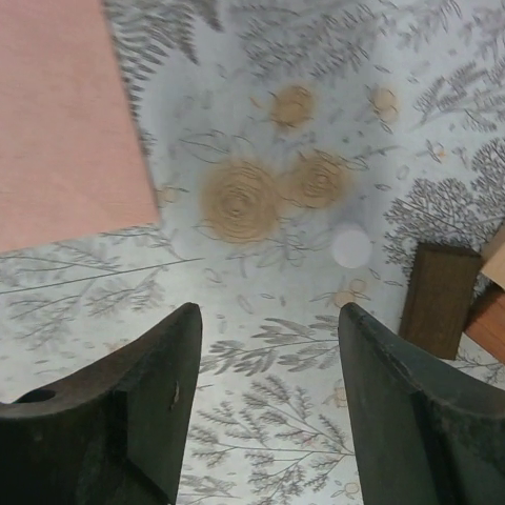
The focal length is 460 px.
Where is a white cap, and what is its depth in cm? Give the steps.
Pixel: (351, 246)
Opposite edges: (331, 245), (371, 245)
Apparent span = 371 - 331 = 40 px
Real span ≈ 2.0 cm
Distance from the camera = focal length × real span / apparent span = 460 × 2.0 / 40 = 23.0 cm
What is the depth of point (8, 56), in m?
0.227
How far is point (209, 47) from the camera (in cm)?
22.2
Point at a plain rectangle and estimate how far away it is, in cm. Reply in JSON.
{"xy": [15, 65], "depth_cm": 22.8}
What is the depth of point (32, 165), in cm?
24.2
